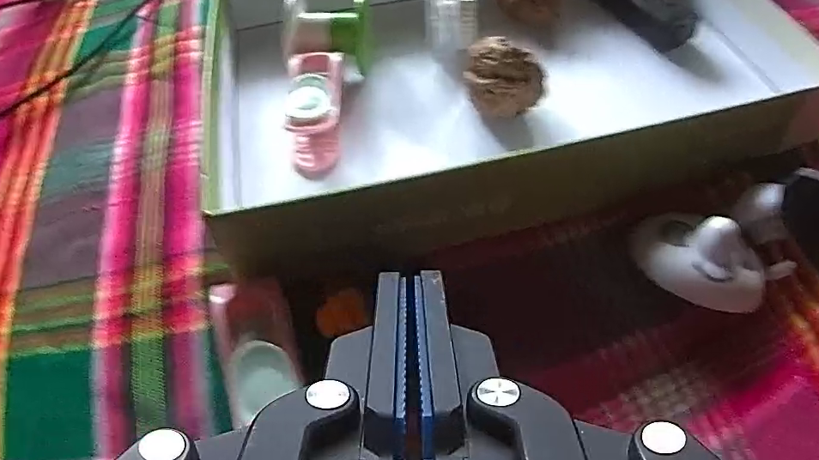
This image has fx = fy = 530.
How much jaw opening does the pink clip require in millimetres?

Around 17 mm across.

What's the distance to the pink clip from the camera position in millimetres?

Depth: 178 mm.

